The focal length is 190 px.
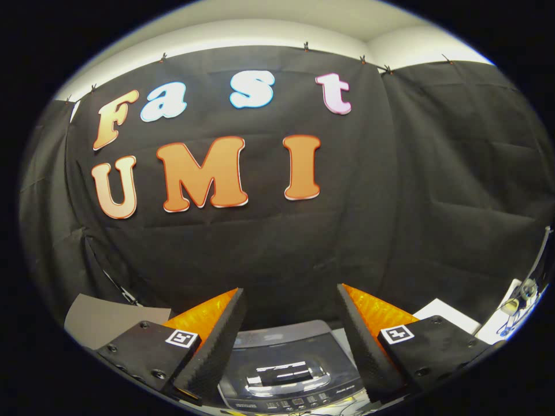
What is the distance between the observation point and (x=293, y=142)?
79.7 centimetres

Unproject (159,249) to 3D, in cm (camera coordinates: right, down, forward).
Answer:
(-59.9, 22.8, 79.9)

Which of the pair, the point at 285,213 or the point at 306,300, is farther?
the point at 306,300

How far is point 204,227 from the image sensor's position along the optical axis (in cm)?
80.5

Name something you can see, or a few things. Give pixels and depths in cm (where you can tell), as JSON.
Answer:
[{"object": "washing machine lid", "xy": [285, 361]}, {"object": "wall", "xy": [436, 173], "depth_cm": 69.3}]

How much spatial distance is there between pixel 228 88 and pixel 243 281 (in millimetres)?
1097

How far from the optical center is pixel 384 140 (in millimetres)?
855

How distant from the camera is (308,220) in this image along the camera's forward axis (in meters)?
0.880

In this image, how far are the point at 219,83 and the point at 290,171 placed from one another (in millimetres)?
620

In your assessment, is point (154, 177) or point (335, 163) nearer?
point (154, 177)

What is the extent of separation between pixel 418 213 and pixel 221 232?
1.001m

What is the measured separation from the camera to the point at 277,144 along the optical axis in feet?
2.592

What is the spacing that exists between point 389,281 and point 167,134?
1.523 m

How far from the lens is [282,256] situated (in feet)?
2.936

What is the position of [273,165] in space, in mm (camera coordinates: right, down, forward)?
(-18, -211, 804)

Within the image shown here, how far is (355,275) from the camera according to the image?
997 mm

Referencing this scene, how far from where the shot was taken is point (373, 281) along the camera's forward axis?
0.993 m
